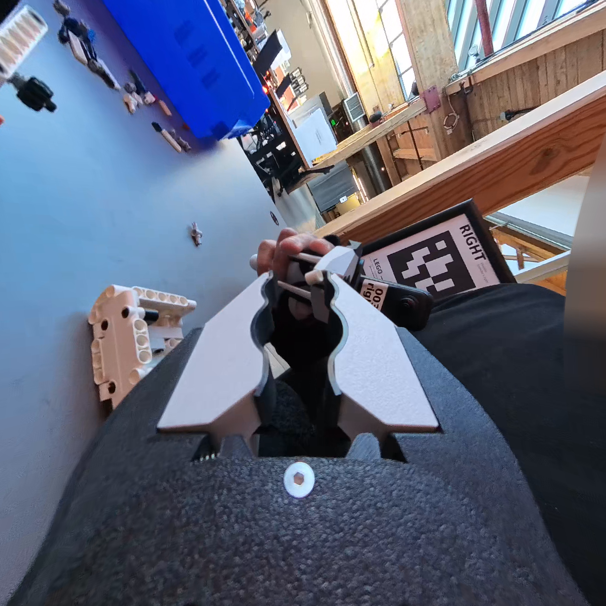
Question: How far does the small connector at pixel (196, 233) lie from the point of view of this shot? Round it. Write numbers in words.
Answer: twenty-five centimetres

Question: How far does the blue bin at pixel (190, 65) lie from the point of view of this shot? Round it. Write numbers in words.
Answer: thirty-one centimetres

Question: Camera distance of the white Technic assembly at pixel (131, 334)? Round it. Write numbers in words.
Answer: twelve centimetres

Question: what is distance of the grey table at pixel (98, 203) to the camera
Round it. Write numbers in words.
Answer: seventeen centimetres

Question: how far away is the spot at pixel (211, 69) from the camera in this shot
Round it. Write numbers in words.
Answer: thirty-one centimetres

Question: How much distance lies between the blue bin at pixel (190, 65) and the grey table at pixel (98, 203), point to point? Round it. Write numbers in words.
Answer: twenty-seven centimetres

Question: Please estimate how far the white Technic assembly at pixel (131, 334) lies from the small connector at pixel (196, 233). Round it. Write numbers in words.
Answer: sixteen centimetres

